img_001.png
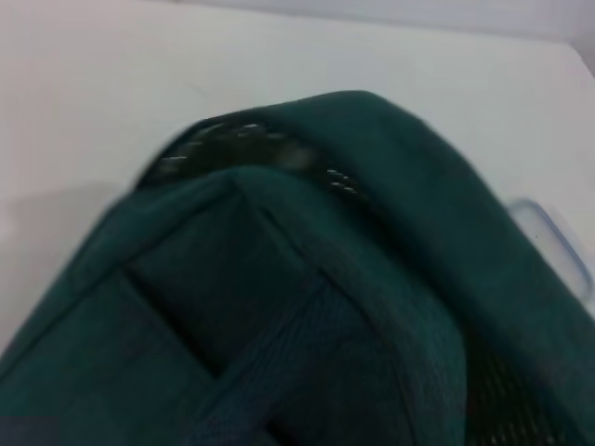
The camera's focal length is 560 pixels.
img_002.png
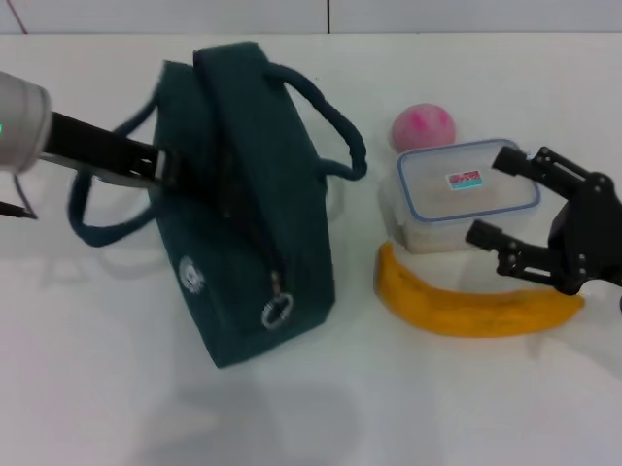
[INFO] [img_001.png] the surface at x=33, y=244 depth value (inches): 10
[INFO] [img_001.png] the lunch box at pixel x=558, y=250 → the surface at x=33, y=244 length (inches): 17
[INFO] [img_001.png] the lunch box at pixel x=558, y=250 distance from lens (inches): 20
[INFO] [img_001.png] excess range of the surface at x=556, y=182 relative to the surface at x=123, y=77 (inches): 9
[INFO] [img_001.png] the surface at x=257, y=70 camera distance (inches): 16
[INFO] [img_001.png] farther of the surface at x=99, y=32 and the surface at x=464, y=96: surface at x=464, y=96
